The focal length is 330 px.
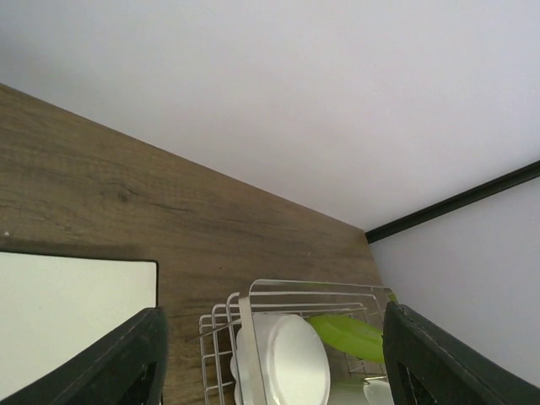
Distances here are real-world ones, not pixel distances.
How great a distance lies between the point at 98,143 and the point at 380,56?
34.3 centimetres

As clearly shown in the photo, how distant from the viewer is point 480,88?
0.474 meters

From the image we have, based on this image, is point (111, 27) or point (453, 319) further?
point (453, 319)

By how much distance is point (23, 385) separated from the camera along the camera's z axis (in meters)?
0.221

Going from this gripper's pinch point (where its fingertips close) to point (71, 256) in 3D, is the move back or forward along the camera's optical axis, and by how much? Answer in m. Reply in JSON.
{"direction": "forward", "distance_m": 0.207}

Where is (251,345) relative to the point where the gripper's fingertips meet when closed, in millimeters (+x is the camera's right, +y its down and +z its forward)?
(-20, 86, 190)

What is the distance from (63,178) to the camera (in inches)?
12.92

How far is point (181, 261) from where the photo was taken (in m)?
0.399

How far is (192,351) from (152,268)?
10.5 centimetres

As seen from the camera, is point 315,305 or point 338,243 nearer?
point 315,305

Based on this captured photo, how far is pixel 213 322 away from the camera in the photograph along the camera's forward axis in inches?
14.67

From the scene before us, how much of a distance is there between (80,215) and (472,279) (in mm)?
859

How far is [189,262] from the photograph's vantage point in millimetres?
408

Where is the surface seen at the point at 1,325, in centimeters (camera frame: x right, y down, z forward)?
(-18.7, 8.2, 22.4)

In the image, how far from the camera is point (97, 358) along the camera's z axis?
0.063m

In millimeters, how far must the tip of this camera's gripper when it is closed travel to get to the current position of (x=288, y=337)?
308

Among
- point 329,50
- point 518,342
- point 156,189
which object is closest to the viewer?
point 329,50

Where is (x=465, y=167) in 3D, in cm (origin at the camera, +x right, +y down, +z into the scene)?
(41.7, -8.2, 71.2)

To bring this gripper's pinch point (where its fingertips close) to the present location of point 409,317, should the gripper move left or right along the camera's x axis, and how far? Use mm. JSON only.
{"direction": "right", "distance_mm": 33}

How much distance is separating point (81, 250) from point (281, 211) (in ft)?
1.251

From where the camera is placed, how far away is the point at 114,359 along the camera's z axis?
0.065 metres

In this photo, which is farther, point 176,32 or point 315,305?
point 315,305

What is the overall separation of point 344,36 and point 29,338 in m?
0.390

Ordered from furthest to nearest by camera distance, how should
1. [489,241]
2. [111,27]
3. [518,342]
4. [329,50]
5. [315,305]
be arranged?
1. [489,241]
2. [518,342]
3. [315,305]
4. [329,50]
5. [111,27]

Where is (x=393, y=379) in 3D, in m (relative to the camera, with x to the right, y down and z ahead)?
(0.032, 0.046, 0.087)

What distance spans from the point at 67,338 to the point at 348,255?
0.642 meters

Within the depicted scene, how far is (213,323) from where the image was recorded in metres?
0.372
